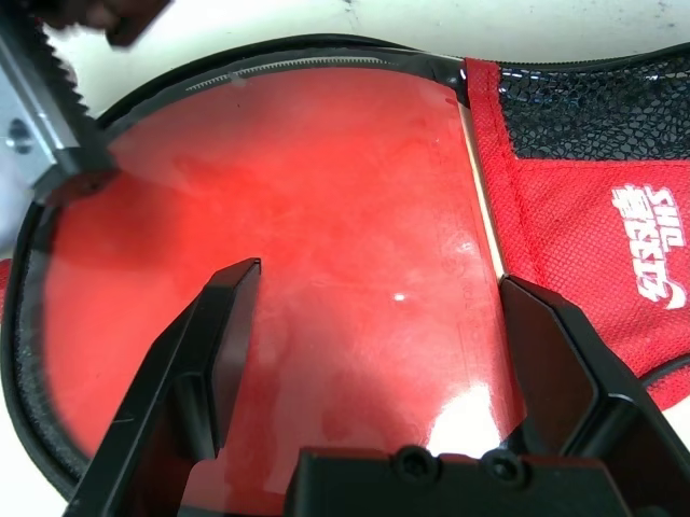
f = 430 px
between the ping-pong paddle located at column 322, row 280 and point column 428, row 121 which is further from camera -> point column 428, row 121
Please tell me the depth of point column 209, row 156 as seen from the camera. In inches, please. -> 6 inches
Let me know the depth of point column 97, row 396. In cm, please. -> 14 centimeters
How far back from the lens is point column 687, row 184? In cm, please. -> 14 centimeters
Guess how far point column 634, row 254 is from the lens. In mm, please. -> 134 millimeters
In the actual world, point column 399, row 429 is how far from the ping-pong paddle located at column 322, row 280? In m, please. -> 0.05 meters
